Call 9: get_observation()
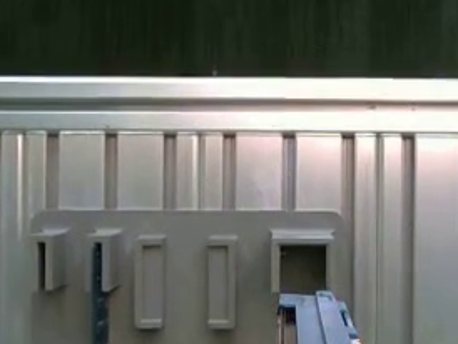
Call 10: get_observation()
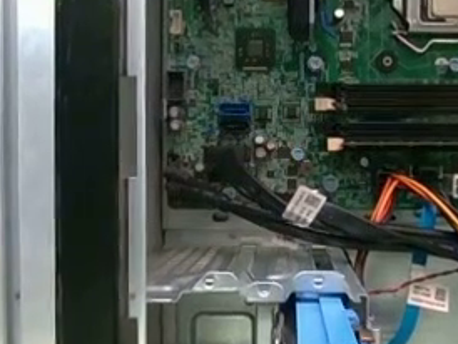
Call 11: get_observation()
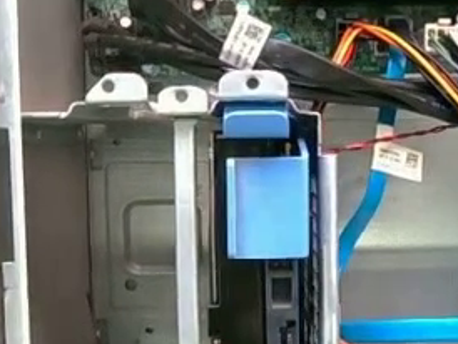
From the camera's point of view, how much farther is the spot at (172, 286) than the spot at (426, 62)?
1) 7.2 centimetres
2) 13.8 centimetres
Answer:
1)
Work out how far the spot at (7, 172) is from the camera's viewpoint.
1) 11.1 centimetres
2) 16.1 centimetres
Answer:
2)
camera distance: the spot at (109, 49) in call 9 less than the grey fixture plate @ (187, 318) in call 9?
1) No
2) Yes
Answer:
1)
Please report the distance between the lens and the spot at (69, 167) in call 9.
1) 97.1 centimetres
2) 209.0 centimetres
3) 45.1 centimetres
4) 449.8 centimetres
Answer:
3)
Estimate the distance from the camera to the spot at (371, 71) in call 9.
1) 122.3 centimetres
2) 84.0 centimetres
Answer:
1)
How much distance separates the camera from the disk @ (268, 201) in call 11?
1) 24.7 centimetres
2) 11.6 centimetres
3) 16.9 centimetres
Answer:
3)
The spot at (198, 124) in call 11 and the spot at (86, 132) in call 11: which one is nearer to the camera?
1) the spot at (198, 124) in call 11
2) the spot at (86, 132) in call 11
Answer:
1)
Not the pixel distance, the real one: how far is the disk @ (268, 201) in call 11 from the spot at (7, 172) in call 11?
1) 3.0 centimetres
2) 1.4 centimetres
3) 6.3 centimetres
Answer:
3)
